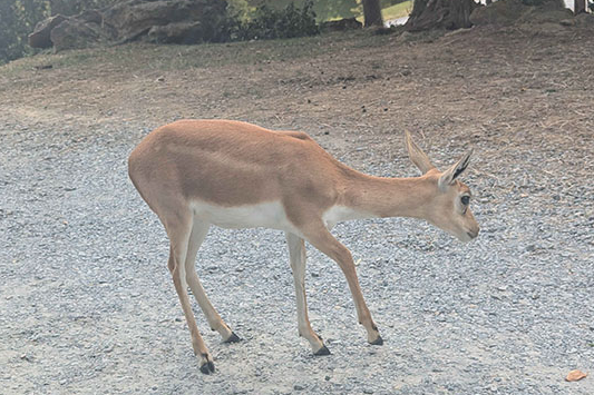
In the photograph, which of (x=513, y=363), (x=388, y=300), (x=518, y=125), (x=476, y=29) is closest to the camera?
(x=513, y=363)

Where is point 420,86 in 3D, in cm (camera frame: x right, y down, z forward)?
(181, -163, 1204)

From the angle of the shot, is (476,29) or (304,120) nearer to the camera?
(304,120)

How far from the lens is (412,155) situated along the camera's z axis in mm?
4980

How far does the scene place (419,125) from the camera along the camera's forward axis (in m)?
10.0

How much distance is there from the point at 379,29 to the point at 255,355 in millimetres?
14161

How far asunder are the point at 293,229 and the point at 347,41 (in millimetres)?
13440

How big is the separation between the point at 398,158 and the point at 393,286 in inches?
129

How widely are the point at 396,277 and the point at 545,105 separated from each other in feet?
16.0

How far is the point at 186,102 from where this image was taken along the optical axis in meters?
12.8

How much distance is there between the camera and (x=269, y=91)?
13.0m

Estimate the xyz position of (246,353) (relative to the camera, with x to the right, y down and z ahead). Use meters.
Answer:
(-0.31, 0.95, 5.01)

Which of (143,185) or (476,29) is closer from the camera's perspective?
(143,185)

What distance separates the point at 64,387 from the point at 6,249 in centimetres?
301

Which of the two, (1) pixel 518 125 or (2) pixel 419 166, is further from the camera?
(1) pixel 518 125

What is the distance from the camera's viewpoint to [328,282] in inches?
238

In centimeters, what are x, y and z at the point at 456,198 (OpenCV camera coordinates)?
(92, 1, 474)

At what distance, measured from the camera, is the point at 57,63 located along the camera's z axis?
18637 millimetres

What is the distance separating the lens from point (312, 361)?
15.9 ft

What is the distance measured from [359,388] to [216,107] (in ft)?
27.3

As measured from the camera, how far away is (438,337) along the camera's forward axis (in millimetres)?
5008

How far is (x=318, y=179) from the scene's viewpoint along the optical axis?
181 inches

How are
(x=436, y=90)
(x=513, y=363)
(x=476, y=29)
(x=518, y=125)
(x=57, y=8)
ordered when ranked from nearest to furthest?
(x=513, y=363)
(x=518, y=125)
(x=436, y=90)
(x=476, y=29)
(x=57, y=8)
